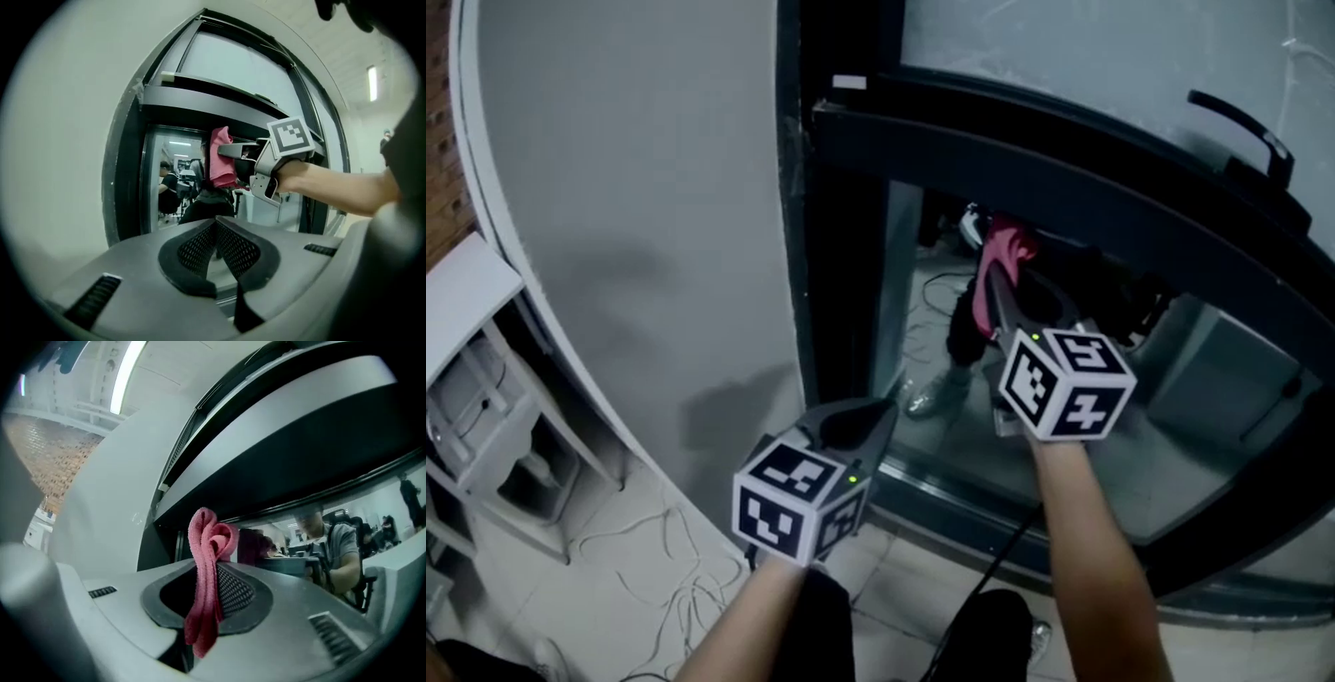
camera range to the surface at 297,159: 15.8 cm
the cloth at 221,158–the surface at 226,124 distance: 10.0 cm
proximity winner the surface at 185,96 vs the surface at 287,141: the surface at 287,141
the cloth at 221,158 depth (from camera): 24.9 cm
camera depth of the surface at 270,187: 18.0 cm
